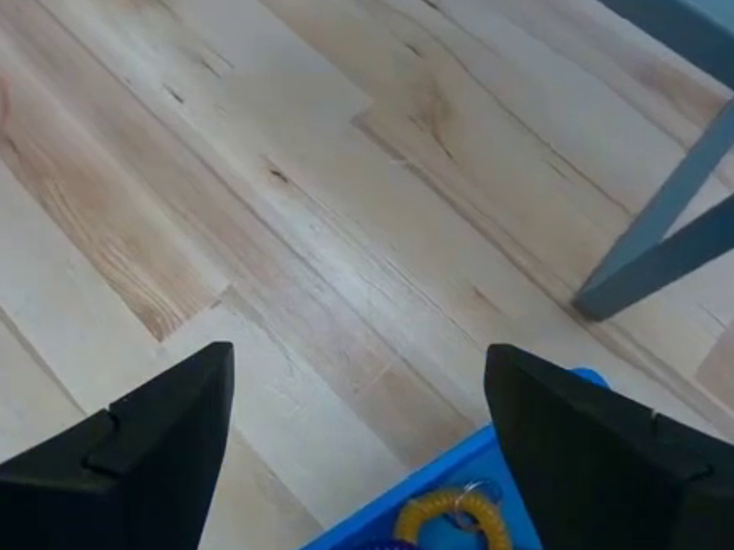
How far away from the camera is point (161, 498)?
67 millimetres

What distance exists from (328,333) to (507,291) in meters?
0.094

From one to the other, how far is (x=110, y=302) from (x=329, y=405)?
11.5 centimetres

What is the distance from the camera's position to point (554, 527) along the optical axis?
0.085 metres

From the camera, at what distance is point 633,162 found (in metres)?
0.325

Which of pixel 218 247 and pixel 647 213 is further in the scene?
pixel 647 213

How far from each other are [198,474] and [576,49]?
352 mm

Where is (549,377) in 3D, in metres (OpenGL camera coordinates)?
(0.029, -0.016, -0.090)

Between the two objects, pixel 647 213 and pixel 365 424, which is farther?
pixel 647 213

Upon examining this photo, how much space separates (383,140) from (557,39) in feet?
0.450

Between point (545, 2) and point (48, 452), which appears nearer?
point (48, 452)

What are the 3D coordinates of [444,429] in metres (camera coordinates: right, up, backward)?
(0.035, -0.070, -0.255)

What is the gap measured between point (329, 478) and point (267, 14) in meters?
0.265

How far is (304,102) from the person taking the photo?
306 millimetres

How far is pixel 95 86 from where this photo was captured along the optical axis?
0.950 ft

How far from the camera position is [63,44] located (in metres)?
0.296

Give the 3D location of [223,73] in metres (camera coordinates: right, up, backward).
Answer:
(-0.082, 0.116, -0.305)

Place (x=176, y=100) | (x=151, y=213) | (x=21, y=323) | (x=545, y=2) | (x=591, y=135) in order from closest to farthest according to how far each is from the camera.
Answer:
(x=21, y=323) < (x=151, y=213) < (x=176, y=100) < (x=591, y=135) < (x=545, y=2)

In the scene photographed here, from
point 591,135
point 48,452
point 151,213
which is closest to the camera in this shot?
point 48,452

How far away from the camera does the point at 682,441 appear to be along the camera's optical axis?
0.070 metres

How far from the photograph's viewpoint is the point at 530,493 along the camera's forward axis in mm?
92

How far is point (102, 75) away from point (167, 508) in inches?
11.52

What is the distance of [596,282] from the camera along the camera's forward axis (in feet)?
0.955
